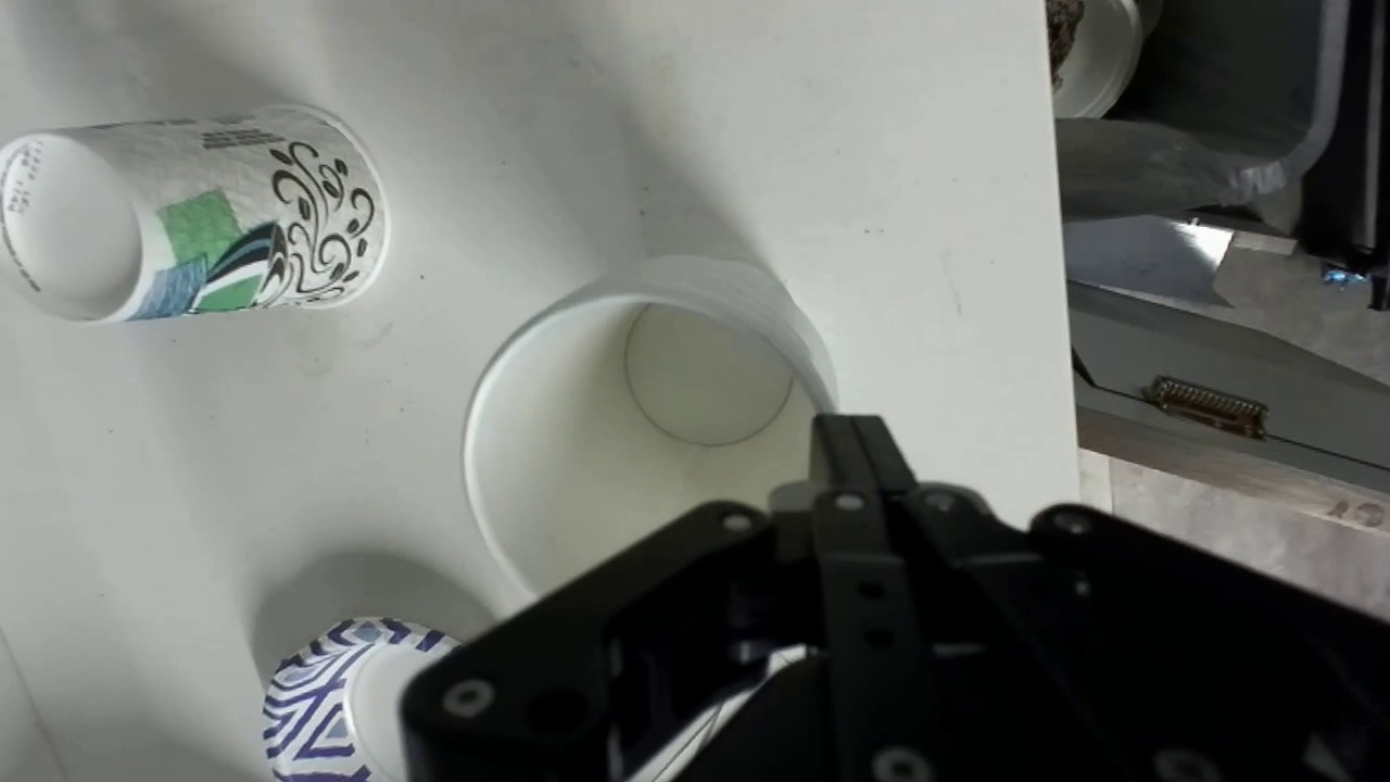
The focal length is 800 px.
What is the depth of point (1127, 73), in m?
0.735
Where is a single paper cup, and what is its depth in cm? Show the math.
Pixel: (235, 217)
Edge pixels: (183, 119), (201, 314)
Apparent size = √((201 − 183)² + (314 − 119)²) = 196 px
Physical size ≈ 6.8 cm
Distance = focal length × physical size ÷ apparent size = 800 × 6.8 ÷ 196 = 27.8 cm
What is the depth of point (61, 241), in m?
0.259
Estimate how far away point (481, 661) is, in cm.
9.0
